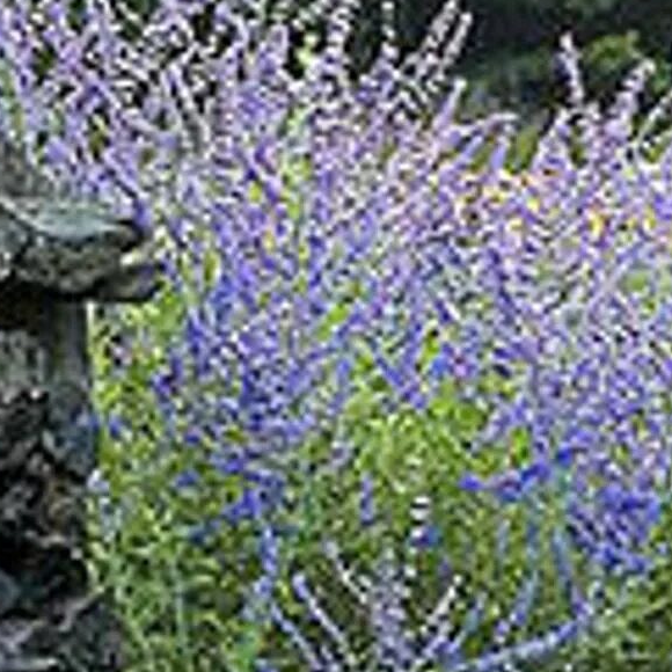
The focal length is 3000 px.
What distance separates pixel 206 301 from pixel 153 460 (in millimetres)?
225

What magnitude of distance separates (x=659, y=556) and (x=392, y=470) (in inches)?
15.0

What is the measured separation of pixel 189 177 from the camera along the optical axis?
4.16 m

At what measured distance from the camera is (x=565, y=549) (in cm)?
391

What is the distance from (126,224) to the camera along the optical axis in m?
3.97

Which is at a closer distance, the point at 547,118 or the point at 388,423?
the point at 388,423

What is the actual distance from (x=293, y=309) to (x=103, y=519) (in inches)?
14.6

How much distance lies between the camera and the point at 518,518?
159 inches

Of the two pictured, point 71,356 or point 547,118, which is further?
point 547,118

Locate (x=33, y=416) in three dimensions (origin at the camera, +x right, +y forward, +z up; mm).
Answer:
(-401, 3974, -107)

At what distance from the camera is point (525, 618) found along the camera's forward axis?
12.6 feet

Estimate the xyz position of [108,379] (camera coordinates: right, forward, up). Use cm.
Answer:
(-32, 428, -6)

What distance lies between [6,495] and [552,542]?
73cm

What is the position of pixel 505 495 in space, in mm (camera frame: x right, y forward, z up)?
(224, 3944, -210)

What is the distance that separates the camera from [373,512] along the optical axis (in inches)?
151

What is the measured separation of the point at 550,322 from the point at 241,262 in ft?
1.40

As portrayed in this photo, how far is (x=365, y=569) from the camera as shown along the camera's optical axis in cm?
413

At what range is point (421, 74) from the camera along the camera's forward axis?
4.39 metres

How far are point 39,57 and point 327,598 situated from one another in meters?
5.06

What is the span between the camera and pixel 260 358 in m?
3.89

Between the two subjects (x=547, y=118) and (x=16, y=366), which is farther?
(x=547, y=118)
